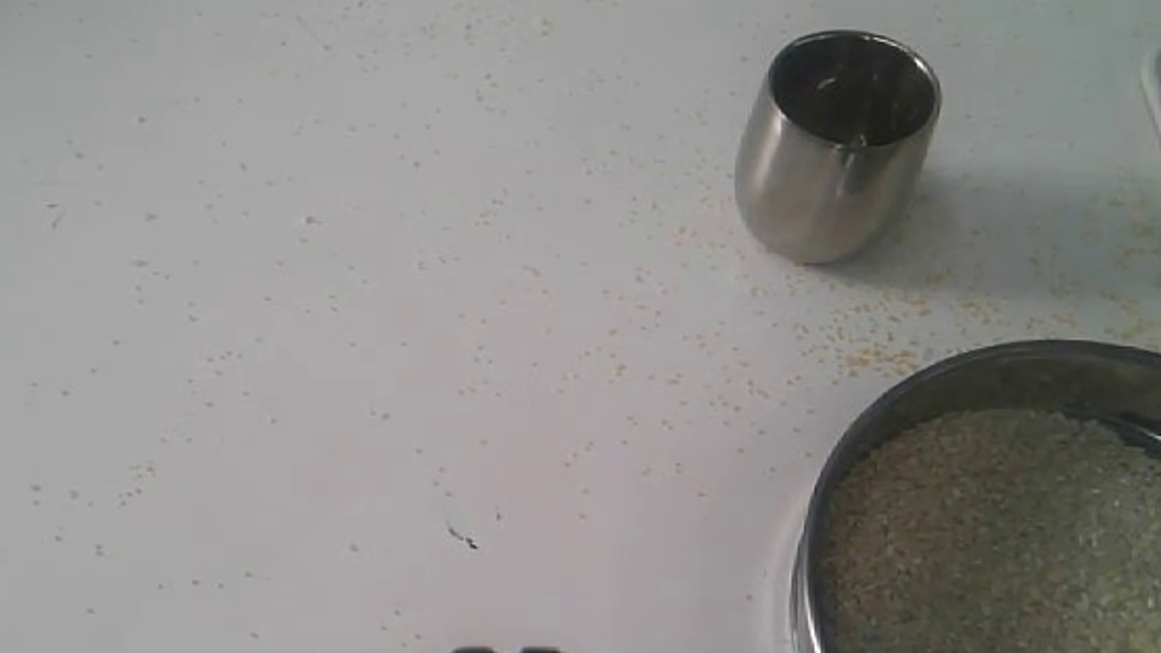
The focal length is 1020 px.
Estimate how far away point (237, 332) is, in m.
0.45
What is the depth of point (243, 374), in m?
0.44
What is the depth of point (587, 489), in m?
0.41
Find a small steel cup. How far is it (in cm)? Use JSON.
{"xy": [848, 105], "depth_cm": 44.2}
